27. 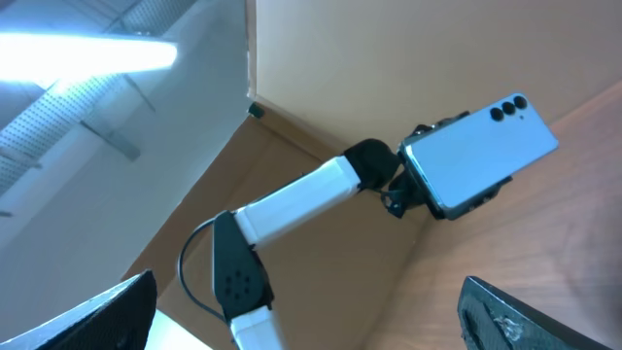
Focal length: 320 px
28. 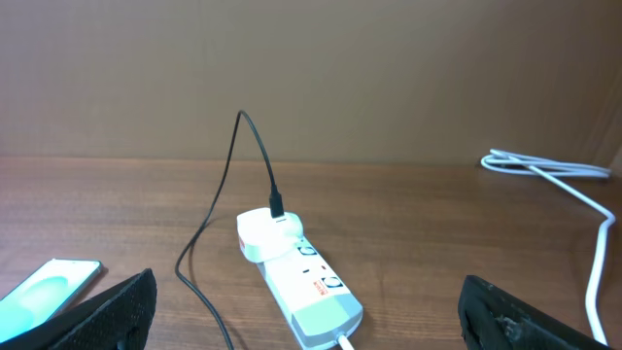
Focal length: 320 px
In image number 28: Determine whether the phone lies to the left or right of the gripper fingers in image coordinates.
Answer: Left
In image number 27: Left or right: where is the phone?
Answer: Right
